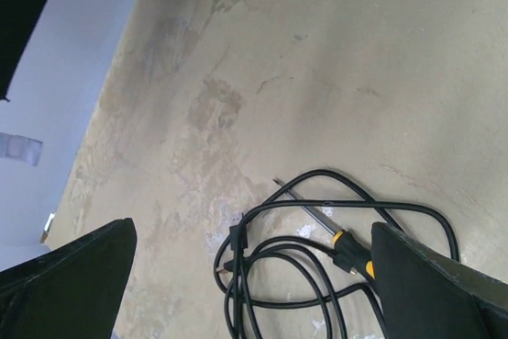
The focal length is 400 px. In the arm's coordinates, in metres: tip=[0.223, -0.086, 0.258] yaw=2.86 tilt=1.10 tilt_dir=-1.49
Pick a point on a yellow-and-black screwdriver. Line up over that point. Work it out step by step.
Yellow-and-black screwdriver: pixel (353, 255)
Spot straight below the gripper: (421, 226)
Offset right in the picture ~ -0.058 m
Offset up in the picture ~ -0.028 m
Picture right, in the arm's axes = (cos(yaw), sin(yaw)) = (cos(2.86), sin(2.86)) = (-0.961, 0.278)
Picture up, in the arm's axes = (-sin(yaw), cos(yaw)) = (-0.278, -0.961)
Move = offset right * picture right + offset up * picture up = -0.058 * (-0.961, 0.278) + (-0.028) * (-0.278, -0.961) = (0.064, 0.011) m
New position = tip + move = (0.223, -0.086) + (0.064, 0.011) = (0.287, -0.075) m
Length of the move = sqrt(0.064**2 + 0.011**2) = 0.065 m
Lined up before the move (within 0.02 m)? 0.065 >= 0.02, so no
